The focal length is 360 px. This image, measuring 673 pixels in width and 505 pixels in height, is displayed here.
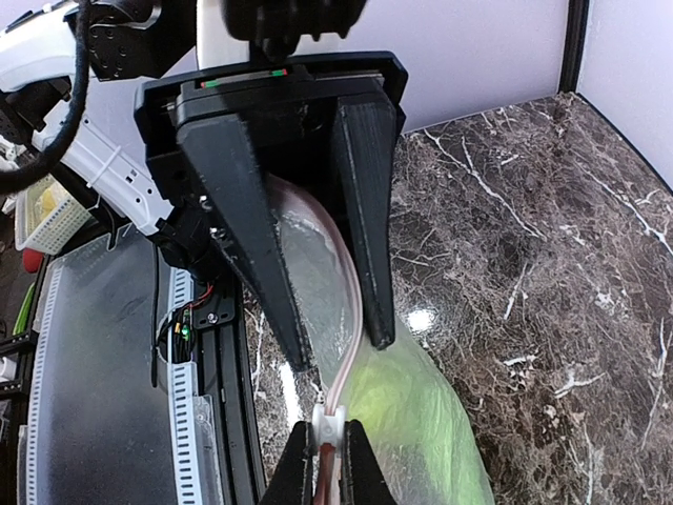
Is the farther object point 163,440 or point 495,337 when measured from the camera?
point 163,440

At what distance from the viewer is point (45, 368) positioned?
1.721 feet

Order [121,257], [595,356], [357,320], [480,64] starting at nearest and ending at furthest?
[357,320], [595,356], [480,64], [121,257]

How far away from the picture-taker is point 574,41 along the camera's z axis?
500mm

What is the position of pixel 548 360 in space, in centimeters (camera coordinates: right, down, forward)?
(25.3, 12.2, 34.6)

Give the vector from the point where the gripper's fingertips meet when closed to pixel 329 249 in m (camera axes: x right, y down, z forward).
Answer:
(0.001, -0.053, 0.028)

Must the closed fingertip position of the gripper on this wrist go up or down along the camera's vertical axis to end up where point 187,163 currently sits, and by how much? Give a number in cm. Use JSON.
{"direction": "up", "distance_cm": 7.9}

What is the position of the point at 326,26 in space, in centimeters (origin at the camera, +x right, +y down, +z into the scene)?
(0.0, -6.8, 9.3)

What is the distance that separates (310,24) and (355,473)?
0.117 meters

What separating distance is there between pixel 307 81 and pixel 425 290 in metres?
0.364

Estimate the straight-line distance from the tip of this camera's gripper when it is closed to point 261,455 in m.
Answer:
0.345

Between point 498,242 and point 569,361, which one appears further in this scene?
point 498,242

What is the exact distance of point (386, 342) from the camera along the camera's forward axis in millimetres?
105

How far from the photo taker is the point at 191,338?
1.571ft

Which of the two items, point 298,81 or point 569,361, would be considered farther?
point 569,361

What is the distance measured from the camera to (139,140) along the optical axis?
570 millimetres

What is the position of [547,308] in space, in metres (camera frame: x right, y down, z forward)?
(0.267, 0.067, 0.378)

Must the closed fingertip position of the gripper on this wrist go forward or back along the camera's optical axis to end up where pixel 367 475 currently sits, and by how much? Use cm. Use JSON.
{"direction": "back", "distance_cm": 2.8}

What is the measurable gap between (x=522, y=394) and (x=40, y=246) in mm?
933

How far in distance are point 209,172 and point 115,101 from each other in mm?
563

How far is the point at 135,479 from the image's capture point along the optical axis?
381mm

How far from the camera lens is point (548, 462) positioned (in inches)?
11.29

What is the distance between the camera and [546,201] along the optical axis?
17.87 inches

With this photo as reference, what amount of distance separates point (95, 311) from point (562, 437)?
735 mm

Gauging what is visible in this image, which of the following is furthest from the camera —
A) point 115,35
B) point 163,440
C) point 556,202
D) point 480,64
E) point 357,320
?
point 480,64

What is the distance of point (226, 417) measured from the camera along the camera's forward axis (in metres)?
0.412

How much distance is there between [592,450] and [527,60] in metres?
0.653
